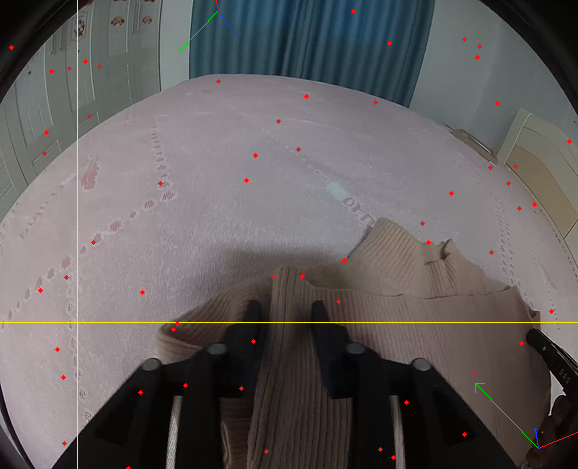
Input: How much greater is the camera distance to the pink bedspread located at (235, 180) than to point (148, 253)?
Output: approx. 7.9 centimetres
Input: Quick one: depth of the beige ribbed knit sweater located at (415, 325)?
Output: approx. 14.1 centimetres
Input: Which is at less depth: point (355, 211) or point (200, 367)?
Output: point (200, 367)
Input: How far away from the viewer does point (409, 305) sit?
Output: approx. 15.3 centimetres
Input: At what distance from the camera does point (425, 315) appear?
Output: approx. 14.8 centimetres
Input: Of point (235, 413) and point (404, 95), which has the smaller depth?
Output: point (235, 413)
